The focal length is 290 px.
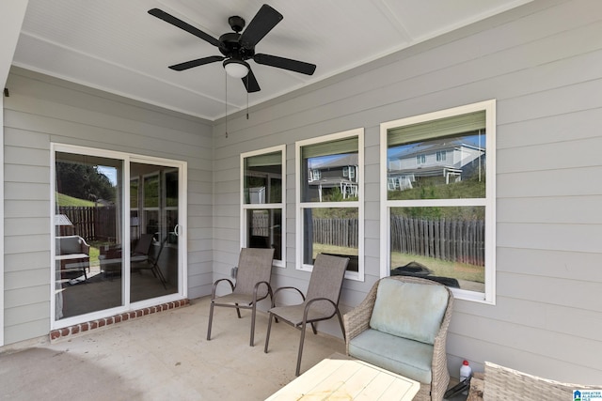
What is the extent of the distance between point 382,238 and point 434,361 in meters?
1.20

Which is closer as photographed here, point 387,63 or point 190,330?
point 387,63

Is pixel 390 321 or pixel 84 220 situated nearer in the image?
pixel 390 321

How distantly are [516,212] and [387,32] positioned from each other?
6.06 ft

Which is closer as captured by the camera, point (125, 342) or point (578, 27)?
point (578, 27)

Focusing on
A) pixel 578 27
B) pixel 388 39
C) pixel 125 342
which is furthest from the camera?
pixel 125 342

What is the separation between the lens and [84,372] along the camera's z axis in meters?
2.56

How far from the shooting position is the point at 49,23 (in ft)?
7.86

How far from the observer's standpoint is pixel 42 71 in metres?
3.14

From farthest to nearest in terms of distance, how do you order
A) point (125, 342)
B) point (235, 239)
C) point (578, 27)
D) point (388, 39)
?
point (235, 239), point (125, 342), point (388, 39), point (578, 27)

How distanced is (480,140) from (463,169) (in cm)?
26

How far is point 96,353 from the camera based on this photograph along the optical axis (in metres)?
2.89

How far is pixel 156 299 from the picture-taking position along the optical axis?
13.6ft

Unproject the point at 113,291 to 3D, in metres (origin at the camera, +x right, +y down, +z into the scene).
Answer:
(-2.47, 1.20, 3.75)

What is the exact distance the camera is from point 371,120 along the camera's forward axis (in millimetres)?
2979

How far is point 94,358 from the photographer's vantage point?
2.80m

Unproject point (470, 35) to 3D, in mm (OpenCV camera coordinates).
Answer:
(1418, -1383, 2381)

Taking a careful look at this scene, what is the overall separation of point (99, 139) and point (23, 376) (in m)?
2.58

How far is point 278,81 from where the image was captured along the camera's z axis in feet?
11.3

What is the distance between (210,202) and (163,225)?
2.74 feet

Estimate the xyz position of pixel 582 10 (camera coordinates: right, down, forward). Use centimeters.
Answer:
(193, -130, 195)

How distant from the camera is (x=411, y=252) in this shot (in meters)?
2.75

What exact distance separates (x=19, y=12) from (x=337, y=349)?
3583mm
